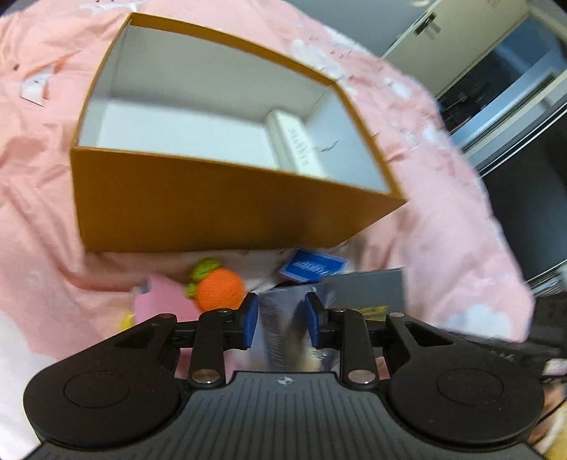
1. Estimate the distance from the camera to the shiny carton near x=280, y=336. Use cm. Answer in JSON.
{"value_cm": 14.1}
2. distance from camera to the spot at pixel x=380, y=222 in cm? Answer in JSON.
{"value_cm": 32.4}
3. At what distance from the camera does the spot at pixel x=140, y=53 appear in cm? Answer in JSON.
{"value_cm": 20.6}
4. 10 centimeters — is the spot at pixel x=250, y=240 closer than that to the camera? Answer in JSON.
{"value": false}
